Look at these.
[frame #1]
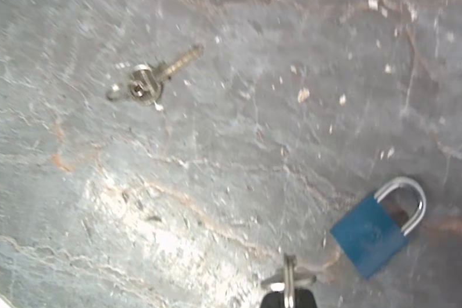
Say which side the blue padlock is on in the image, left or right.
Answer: Right
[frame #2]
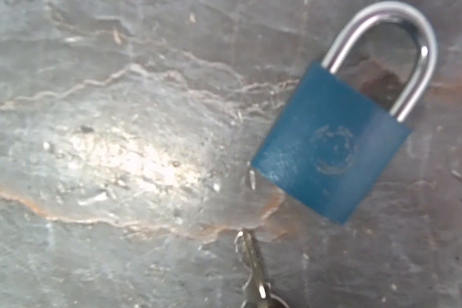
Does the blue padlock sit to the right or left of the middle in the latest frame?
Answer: Right
